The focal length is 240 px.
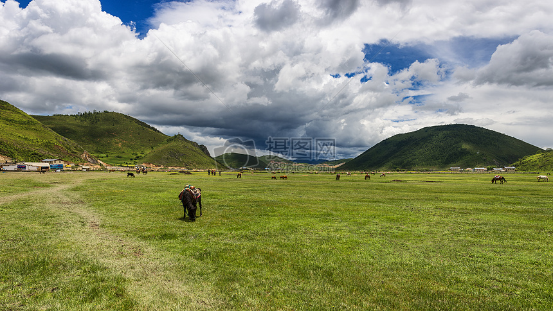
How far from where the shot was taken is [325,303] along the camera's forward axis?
20.1 feet

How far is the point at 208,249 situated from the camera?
32.7ft

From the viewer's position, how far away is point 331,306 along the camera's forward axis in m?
6.00

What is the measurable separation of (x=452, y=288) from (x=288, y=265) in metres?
4.94

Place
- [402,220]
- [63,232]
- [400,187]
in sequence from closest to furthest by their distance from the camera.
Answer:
[63,232] < [402,220] < [400,187]

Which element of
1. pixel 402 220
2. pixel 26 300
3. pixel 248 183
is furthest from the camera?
pixel 248 183

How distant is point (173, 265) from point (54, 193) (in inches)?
1084

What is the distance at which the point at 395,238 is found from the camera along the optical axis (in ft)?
38.7

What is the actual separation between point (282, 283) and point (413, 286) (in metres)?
3.81

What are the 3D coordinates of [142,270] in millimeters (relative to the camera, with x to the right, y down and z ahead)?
(-4430, 3814, 7953)

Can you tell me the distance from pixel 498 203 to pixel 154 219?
30.0 m

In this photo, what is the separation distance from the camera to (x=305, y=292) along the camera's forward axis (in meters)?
6.70

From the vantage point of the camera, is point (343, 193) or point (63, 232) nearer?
point (63, 232)

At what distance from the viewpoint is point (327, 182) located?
52.8 m

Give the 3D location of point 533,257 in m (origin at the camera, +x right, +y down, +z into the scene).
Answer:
(9.99, 3.96, 9.36)

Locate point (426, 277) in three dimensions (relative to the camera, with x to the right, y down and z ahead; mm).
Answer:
(4771, 3893, 7648)

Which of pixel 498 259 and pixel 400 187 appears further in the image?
pixel 400 187

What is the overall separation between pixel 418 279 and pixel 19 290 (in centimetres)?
1136

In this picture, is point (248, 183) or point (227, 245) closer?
point (227, 245)

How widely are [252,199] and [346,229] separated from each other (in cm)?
1330

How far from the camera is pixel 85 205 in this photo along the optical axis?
20188 mm

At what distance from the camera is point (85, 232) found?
39.7 ft

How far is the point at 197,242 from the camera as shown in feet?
35.8
